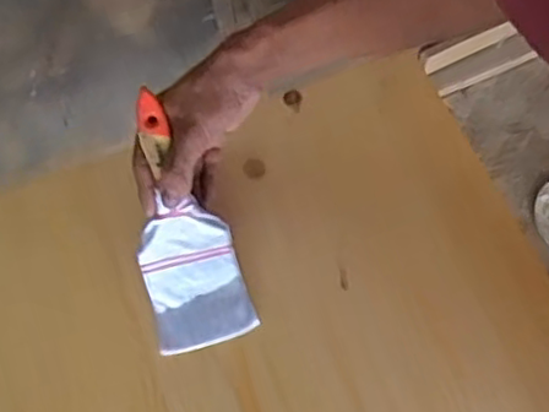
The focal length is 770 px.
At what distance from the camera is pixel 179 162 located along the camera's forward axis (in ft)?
1.964

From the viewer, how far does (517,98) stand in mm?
1553

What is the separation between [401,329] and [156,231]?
0.232 m

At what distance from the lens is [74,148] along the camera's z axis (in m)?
1.203

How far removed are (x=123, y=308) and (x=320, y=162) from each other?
0.717 feet

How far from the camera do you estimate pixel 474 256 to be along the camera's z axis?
68.1 cm

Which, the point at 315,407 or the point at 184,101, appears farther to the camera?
the point at 315,407

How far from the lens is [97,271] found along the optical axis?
26.17 inches

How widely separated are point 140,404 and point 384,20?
367 millimetres

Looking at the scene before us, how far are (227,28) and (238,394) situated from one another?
0.659 meters

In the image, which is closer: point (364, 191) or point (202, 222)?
point (202, 222)

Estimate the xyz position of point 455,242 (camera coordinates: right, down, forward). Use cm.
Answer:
(16.0, 3.2, 68.4)

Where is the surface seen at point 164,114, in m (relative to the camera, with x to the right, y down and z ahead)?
(-0.086, -0.072, 0.609)

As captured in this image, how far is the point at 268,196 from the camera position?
2.294 feet

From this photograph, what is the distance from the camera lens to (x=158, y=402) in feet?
2.134

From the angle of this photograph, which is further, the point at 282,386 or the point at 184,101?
the point at 282,386

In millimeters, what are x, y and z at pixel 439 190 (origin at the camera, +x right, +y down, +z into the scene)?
(147, -14, 689)

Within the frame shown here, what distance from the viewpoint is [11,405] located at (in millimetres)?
621

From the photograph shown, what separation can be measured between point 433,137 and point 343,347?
8.05 inches

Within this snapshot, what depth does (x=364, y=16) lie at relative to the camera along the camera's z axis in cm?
52.3

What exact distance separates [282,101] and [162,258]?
0.655ft
